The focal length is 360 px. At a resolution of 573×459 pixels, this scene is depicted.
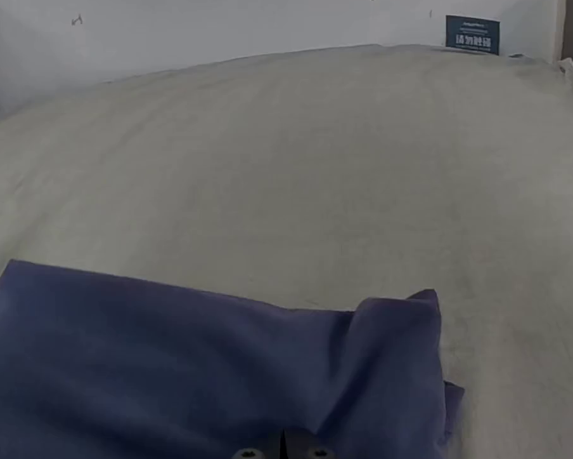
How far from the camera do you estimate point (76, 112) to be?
665mm

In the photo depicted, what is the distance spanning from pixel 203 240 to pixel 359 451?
164mm

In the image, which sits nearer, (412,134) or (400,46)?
(412,134)

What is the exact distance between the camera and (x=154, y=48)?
3.536ft

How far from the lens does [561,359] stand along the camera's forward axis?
5.21 inches

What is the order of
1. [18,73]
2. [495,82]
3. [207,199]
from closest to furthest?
[207,199], [495,82], [18,73]

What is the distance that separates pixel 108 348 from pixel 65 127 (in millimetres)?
571

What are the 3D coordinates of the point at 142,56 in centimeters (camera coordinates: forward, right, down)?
(109.4, -48.4, -60.4)

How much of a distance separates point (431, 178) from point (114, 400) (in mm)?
258

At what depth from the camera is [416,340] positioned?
128 millimetres

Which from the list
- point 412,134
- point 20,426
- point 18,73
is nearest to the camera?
point 20,426

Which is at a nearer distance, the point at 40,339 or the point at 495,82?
the point at 40,339

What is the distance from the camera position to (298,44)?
103.8 cm

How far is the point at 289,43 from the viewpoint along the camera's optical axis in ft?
3.41

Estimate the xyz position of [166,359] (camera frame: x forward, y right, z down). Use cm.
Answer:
(13.6, -5.0, 5.2)

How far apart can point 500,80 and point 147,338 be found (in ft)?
2.14

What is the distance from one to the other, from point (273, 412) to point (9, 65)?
1.70 meters

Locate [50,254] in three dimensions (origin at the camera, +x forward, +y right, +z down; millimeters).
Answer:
(239, -181, 14)

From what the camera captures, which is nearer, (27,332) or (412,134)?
(27,332)

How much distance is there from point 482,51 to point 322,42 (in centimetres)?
50.4

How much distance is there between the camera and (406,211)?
0.24m

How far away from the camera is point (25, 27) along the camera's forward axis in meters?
1.03

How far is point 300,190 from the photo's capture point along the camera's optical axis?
26.9 centimetres
